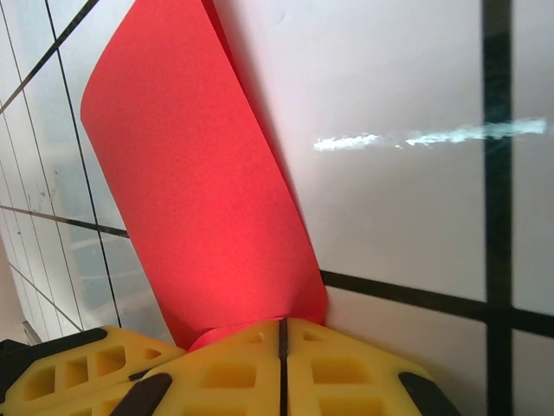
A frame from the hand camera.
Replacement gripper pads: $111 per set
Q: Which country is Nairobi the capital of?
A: Kenya
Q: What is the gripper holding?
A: It appears to be gripping the end of a red paper-like strip.
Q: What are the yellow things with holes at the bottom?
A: The gripper's fingers
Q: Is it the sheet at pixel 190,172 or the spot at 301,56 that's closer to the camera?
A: The spot at 301,56
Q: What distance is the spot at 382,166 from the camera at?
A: 2.6 inches
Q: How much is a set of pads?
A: A set of replacement gripper pads costs $111.
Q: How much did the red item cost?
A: The photo doesn't show what it cost, so I can't tell.
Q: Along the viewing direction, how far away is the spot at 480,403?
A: 2.5 inches
